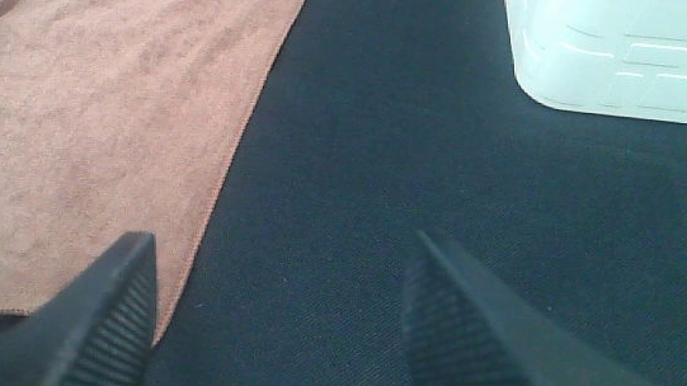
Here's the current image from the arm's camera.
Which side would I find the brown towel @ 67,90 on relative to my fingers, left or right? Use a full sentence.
Aligning the TCP with the brown towel @ 67,90 requires a shift to the left.
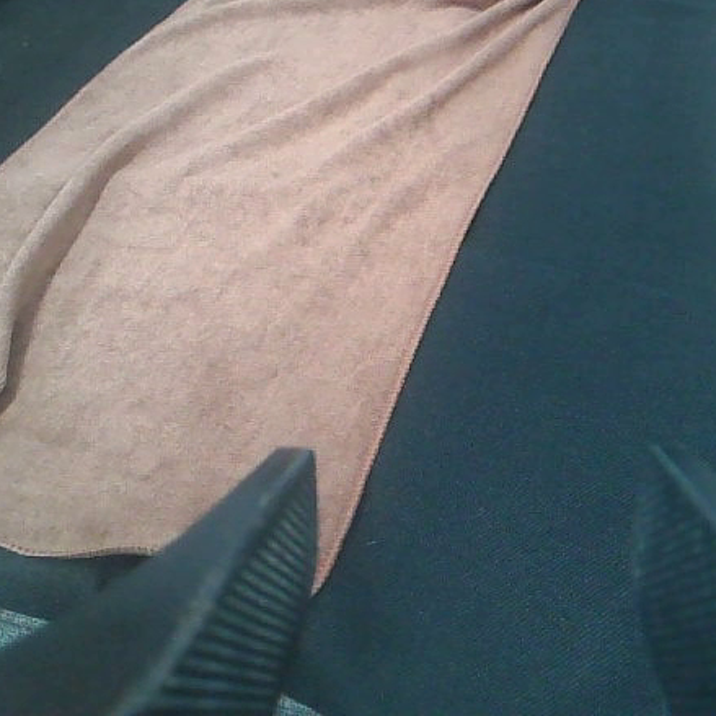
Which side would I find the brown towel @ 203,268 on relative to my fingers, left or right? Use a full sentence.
Aligning the TCP with the brown towel @ 203,268 requires a shift to the left.
